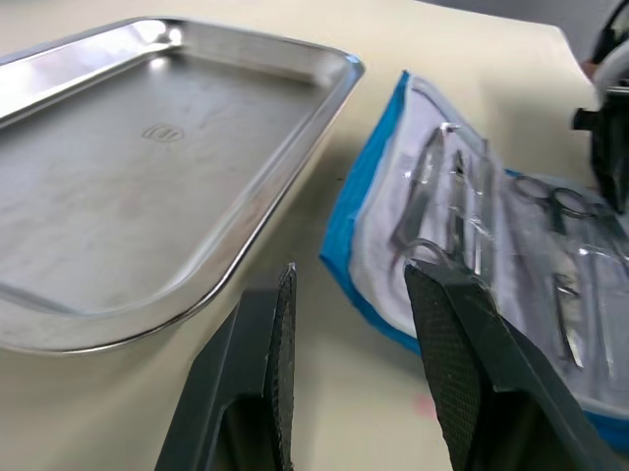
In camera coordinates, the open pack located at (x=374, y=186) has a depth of 12.8 cm.
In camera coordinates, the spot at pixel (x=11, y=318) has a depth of 11.0 cm.
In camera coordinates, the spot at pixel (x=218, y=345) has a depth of 6.7 cm.
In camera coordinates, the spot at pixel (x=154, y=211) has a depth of 18.5 cm.
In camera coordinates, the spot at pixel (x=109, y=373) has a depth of 11.9 cm.
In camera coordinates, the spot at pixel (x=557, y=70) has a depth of 40.9 cm.
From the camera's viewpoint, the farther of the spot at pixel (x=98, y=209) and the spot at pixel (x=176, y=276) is the spot at pixel (x=98, y=209).
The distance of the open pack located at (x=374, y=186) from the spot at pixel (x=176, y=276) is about 8.8 cm.
